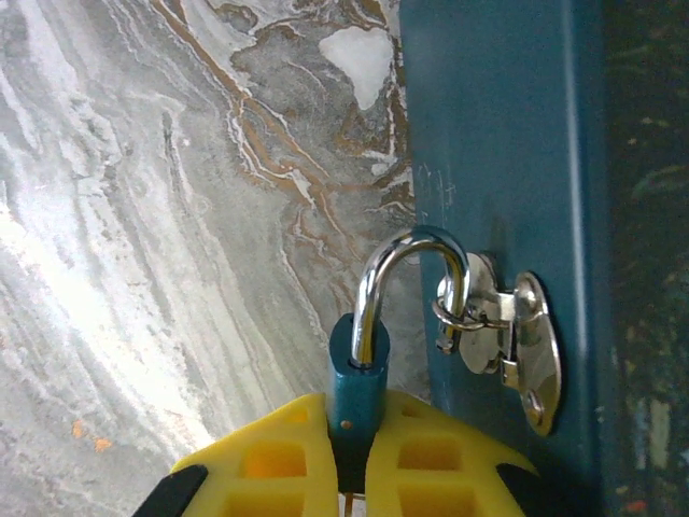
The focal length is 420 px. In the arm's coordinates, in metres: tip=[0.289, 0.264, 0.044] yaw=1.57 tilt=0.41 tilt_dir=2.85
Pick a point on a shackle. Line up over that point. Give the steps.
Shackle: at (422, 237)
Going straight down, the gripper lands at: (337, 376)
Error right in the picture ≈ 0.011 m
Error up in the picture ≈ 0.040 m
Picture right, in the arm's axes = (cos(yaw), sin(yaw)) = (cos(1.57), sin(1.57)) = (0.001, 1.000)
Picture up, in the arm's axes = (-sin(yaw), cos(yaw)) = (-1.000, 0.001)
Move = error right × picture right + error up × picture up = 0.011 × (0.001, 1.000) + 0.040 × (-1.000, 0.001) = (-0.040, 0.011) m
Goal = tip + move = (0.289, 0.264) + (-0.040, 0.011) = (0.249, 0.275) m
Length of the move = √((-0.040)² + 0.011²) = 0.041 m
Already lined up (within 0.02 m)? 0.041 ≥ 0.02, so no
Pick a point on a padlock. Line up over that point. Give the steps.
Padlock: at (364, 438)
Going straight down, the gripper lands at: (337, 376)
Error right in the picture ≈ 0.000 m
Error up in the picture ≈ 0.005 m (as if seen from straight overhead; perspective puts the point's pixel below the landing spot)
Picture right, in the arm's axes = (cos(yaw), sin(yaw)) = (cos(1.57), sin(1.57)) = (0.001, 1.000)
Picture up, in the arm's axes = (-sin(yaw), cos(yaw)) = (-1.000, 0.001)
Move = error right × picture right + error up × picture up = 0.000 × (0.001, 1.000) + 0.005 × (-1.000, 0.001) = (-0.005, 0.000) m
Goal = tip + move = (0.289, 0.264) + (-0.005, 0.000) = (0.284, 0.264) m
Length of the move = √((-0.005)² + 0.000²) = 0.005 m
Already lined up (within 0.02 m)? 0.005 < 0.02, so yes
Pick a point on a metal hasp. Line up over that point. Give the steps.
Metal hasp: at (508, 338)
Going straight down, the gripper lands at: (337, 376)
Error right in the picture ≈ 0.024 m
Error up in the picture ≈ 0.023 m
Picture right, in the arm's axes = (cos(yaw), sin(yaw)) = (cos(1.57), sin(1.57)) = (0.001, 1.000)
Picture up, in the arm's axes = (-sin(yaw), cos(yaw)) = (-1.000, 0.001)
Move = error right × picture right + error up × picture up = 0.024 × (0.001, 1.000) + 0.023 × (-1.000, 0.001) = (-0.023, 0.024) m
Goal = tip + move = (0.289, 0.264) + (-0.023, 0.024) = (0.266, 0.288) m
Length of the move = √((-0.023)² + 0.024²) = 0.033 m
Already lined up (within 0.02 m)? 0.033 ≥ 0.02, so no
